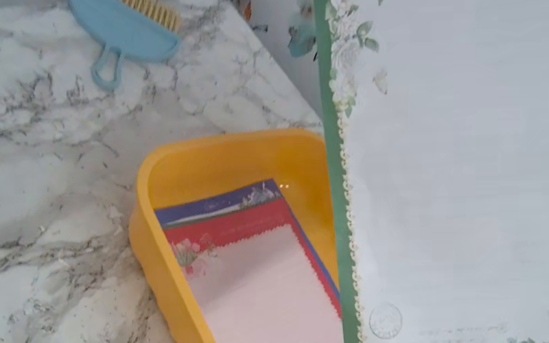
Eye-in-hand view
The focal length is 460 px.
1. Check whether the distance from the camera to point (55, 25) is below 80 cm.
Yep.
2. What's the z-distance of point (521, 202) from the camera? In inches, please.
8.8 in.
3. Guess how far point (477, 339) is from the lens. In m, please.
0.227 m.
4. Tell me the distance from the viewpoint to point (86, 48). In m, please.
0.476 m.
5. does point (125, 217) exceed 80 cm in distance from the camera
Nope.
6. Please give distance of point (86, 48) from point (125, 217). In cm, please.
18.0 cm.
